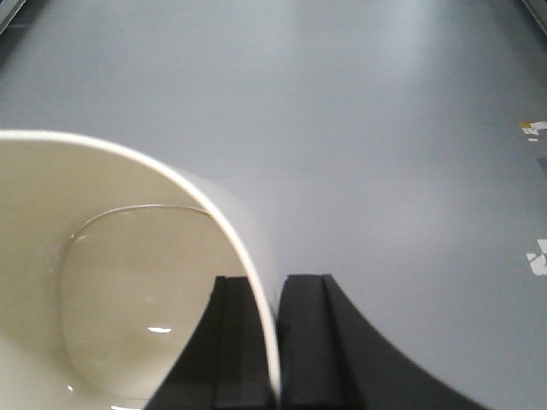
Between the white bin near (102,281) and the spot at pixel (516,254), how far is it (meters)? Answer in JSON. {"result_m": 1.27}
Give the depth of the spot at pixel (347,124) relative to the camera. (in meters) Answer in JSON. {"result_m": 1.58}
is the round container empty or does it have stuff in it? it looks empty from what's visible.
For this image, determine the depth of the spot at pixel (507,110). (in meters) Answer in JSON. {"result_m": 1.55}
Which one is closer to the lens, the white bin near (102,281) or the spot at pixel (376,302), in this image? Answer in JSON. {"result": "white bin near (102,281)"}
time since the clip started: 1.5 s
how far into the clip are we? 1.5 seconds
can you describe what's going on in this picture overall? a cream-colored round container with a smooth rim fills the lower left, seen from above at an angle. dark gripper fingers reach in from the bottom, with one side seen inside the container and the other outside it. behind them is a plain grey surface with a few small torn-looking white bits at the right edge.
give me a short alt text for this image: dark gripper fingers at the rim of a cream-colored round container on a plain grey surface.
